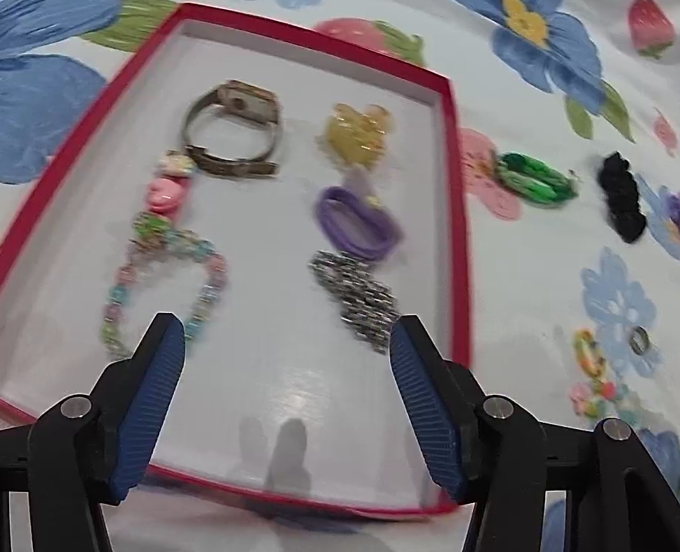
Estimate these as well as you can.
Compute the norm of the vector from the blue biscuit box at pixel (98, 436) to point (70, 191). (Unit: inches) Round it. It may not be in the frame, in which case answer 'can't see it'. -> can't see it
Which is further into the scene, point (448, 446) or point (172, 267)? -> Point (172, 267).
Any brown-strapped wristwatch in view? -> Yes.
